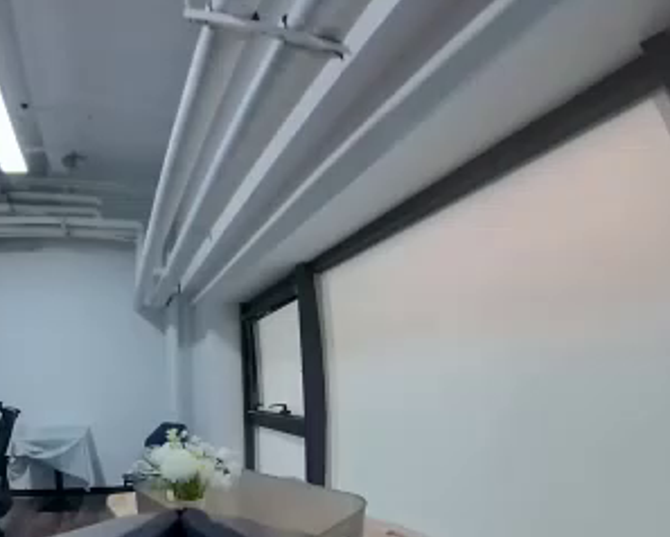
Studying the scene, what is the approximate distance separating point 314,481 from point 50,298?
2.83 meters

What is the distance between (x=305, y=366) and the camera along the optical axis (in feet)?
5.75

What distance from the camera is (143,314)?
2.91m

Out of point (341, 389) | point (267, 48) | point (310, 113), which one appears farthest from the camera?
point (341, 389)

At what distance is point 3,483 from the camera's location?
107.3cm

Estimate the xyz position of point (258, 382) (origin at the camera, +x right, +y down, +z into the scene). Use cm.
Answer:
(-51.8, 81.7, 234.6)

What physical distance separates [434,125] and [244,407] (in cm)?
213.4

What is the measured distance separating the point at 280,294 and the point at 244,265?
0.32 meters

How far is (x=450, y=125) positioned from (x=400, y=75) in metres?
0.21

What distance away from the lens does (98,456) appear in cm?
218.1

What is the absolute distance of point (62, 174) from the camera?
249.3 centimetres

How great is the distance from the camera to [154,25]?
174.9 centimetres

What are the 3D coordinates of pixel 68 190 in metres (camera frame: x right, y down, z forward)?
(-2.385, -0.878, 2.574)

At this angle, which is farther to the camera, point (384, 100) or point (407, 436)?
point (407, 436)

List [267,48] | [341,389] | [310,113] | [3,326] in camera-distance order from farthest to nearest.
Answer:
[3,326] > [341,389] > [310,113] > [267,48]

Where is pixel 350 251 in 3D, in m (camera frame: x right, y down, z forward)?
(0.071, -0.076, 1.638)

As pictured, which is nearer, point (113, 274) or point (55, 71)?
point (55, 71)

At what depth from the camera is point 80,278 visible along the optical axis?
8.709 ft

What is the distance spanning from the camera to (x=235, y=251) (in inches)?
80.96

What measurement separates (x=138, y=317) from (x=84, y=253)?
877 millimetres

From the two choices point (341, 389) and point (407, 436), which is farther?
point (341, 389)

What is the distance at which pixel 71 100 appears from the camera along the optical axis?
6.441 ft

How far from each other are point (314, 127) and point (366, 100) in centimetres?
20.6
